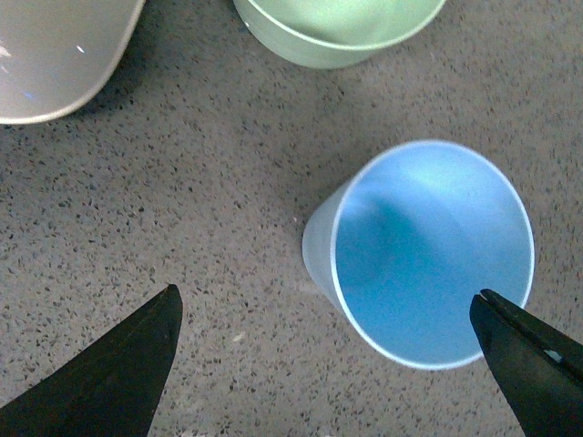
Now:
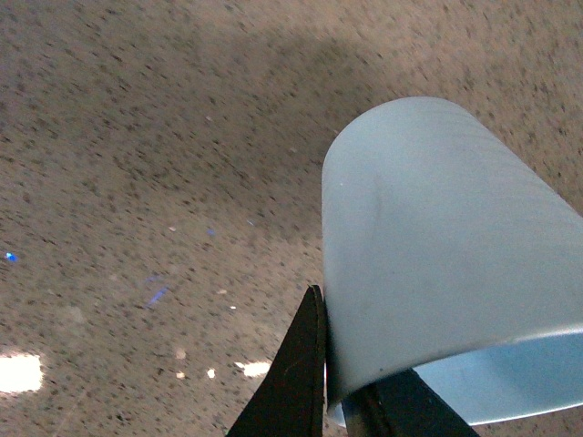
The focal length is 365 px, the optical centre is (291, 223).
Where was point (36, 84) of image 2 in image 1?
[285, 332]
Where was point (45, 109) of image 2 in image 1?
[286, 352]
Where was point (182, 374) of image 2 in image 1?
out of view
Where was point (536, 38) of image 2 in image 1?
out of view
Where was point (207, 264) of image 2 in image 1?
out of view
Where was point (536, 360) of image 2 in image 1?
out of view
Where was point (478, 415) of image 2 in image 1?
out of view
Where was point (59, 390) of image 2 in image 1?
out of view
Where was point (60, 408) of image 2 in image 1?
out of view
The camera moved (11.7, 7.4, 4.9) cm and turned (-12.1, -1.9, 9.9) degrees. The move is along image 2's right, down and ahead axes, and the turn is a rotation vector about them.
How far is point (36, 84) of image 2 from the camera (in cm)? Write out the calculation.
Match in image 1: (285, 332)
Lens distortion: small
Without the rotation = (285, 332) rotated by (12.1, 1.9, -9.9) degrees = (309, 251)
Disparity in x = 309 - 36 = 273 px
Pixels from centre = 309 - 291 = 18 px
Depth = (focal length · move right - pixels from centre · move ahead) / disparity = (365 · 11.7 - 18 · 4.9) / 273 = (4270.5 - 88.2) / 273 = 4182.3 / 273 = 15.3 cm
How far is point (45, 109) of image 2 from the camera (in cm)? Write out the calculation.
Match in image 1: (286, 352)
Lens distortion: small
Without the rotation = (286, 352) rotated by (12.1, 1.9, -9.9) degrees = (313, 269)
Disparity in x = 313 - 45 = 268 px
Pixels from centre = 313 - 291 = 22 px
Depth = (focal length · move right - pixels from centre · move ahead) / disparity = (365 · 11.7 - 22 · 4.9) / 268 = (4270.5 - 107.8) / 268 = 4162.7 / 268 = 15.5 cm
